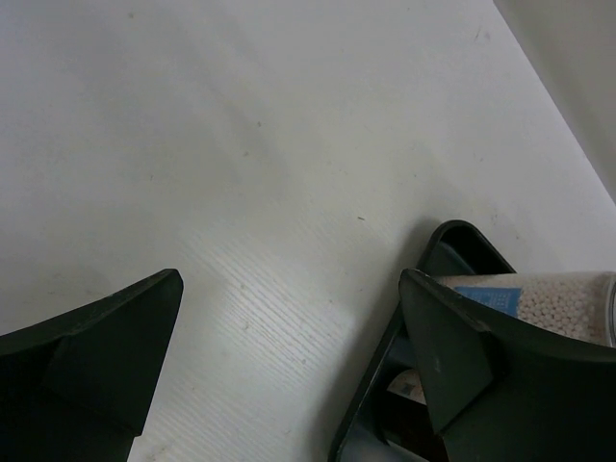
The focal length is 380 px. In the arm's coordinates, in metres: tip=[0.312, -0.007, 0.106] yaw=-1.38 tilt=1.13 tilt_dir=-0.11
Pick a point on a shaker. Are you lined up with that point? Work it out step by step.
Shaker: at (558, 299)
Where the gripper would land if it went straight down: (212, 285)
Offset right in the image ~ 0.157 m
Offset up in the image ~ -0.010 m
Image right, in the arm's axes = (cos(yaw), sin(yaw)) = (cos(-1.38), sin(-1.38)) = (0.190, -0.982)
Image up, in the arm's axes = (-sin(yaw), cos(yaw)) = (0.982, 0.190)
Move = offset right * image right + offset up * image up = 0.157 * (0.190, -0.982) + (-0.010) * (0.982, 0.190) = (0.020, -0.156) m
New position = tip + move = (0.312, -0.007) + (0.020, -0.156) = (0.332, -0.163) m
Length of the move = sqrt(0.020**2 + (-0.156)**2) = 0.157 m
Lined up (within 0.02 m)? 0.157 >= 0.02, so no
